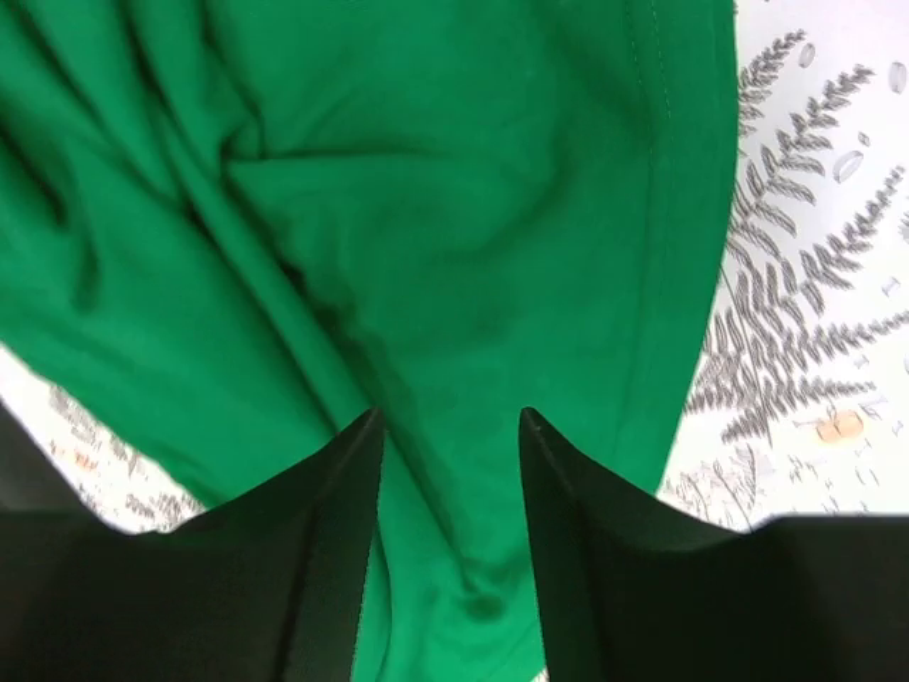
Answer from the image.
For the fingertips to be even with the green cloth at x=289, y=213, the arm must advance 71 mm.
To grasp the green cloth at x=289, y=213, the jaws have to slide left.
